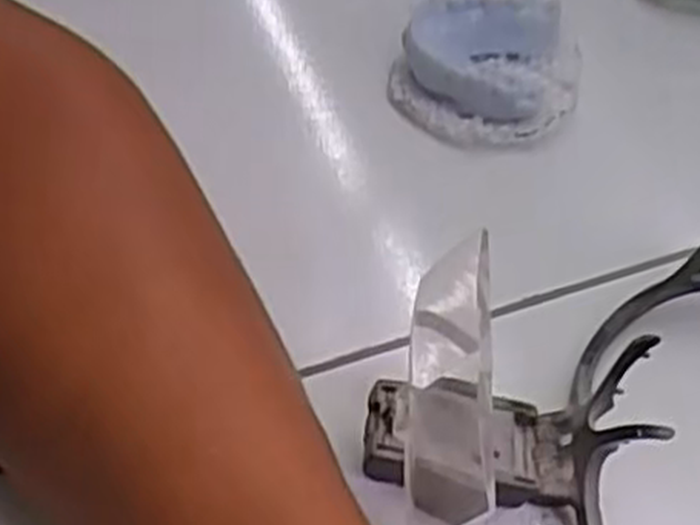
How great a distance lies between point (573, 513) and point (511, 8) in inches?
8.37

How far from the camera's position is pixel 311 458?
0.23 meters

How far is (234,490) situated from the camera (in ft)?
0.73

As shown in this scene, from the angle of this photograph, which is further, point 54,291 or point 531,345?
point 531,345

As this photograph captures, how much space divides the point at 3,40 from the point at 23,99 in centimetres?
1.8

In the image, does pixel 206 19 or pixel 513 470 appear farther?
pixel 206 19

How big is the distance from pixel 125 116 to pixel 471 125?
136 millimetres

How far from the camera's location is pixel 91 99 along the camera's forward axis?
29.5cm

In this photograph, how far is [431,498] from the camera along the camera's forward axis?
11.03 inches

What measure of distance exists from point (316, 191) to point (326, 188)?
1.3 centimetres

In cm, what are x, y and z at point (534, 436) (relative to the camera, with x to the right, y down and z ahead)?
(5.1, 4.8, 28.9)

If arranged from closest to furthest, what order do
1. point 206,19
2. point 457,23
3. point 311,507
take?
1. point 311,507
2. point 457,23
3. point 206,19

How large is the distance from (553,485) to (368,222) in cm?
74.7

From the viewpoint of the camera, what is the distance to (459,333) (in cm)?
30.7

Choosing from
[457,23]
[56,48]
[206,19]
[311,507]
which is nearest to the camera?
[311,507]

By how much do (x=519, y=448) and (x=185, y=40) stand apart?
688 mm

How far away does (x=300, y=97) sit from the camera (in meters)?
0.90

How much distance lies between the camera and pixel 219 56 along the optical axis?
908mm

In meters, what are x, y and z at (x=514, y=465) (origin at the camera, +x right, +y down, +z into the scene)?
(0.043, 0.054, 0.277)

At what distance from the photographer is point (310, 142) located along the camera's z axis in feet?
3.13

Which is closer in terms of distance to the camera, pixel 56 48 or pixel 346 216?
pixel 56 48

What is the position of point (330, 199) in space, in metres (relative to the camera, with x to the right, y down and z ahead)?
(-0.019, -0.060, 1.016)

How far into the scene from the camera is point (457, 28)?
0.41 m
